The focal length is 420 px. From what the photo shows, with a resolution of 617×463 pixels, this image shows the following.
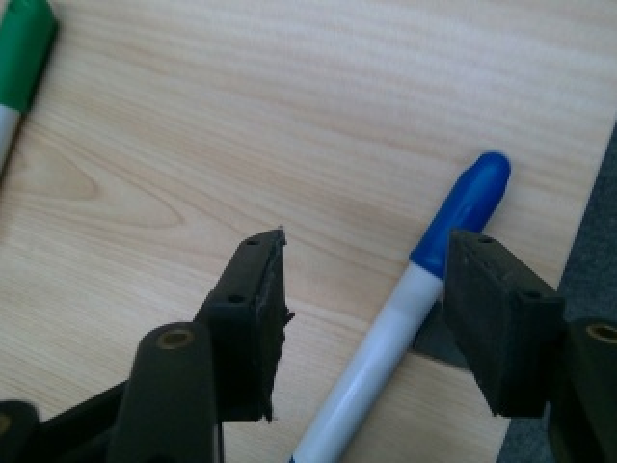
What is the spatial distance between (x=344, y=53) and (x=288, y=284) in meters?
0.093

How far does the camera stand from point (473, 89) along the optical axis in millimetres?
154

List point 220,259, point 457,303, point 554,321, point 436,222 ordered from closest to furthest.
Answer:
point 554,321 < point 457,303 < point 436,222 < point 220,259

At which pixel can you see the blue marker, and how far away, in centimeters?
(409,319), 14.4 centimeters

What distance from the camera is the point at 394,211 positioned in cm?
15.7

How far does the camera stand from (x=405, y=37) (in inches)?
6.27

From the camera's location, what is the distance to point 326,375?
0.158 metres

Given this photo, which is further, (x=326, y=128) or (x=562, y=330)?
(x=326, y=128)

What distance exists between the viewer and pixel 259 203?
0.166 meters

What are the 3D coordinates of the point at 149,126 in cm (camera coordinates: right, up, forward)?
(-6.5, 4.3, 17.5)

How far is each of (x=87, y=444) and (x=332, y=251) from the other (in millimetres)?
108

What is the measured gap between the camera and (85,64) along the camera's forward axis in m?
0.182

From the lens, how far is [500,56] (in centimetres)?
15.3

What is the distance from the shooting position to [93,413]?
0.065 metres

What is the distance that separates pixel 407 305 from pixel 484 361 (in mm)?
66

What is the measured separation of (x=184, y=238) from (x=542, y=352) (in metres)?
0.136

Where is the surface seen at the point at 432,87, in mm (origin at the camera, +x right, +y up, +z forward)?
(47, 55, 157)

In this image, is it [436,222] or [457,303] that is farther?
[436,222]
